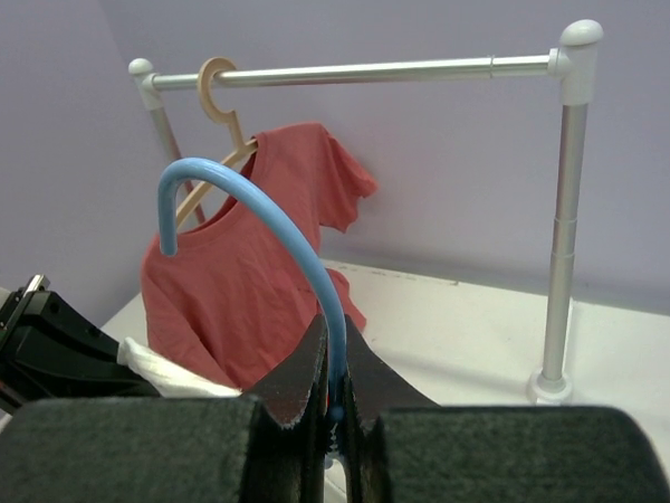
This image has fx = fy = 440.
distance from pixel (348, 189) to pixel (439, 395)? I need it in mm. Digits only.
400
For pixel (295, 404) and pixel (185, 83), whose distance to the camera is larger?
pixel (185, 83)
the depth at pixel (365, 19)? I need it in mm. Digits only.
664
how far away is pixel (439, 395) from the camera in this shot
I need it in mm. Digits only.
649
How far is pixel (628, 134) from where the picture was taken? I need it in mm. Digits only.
601
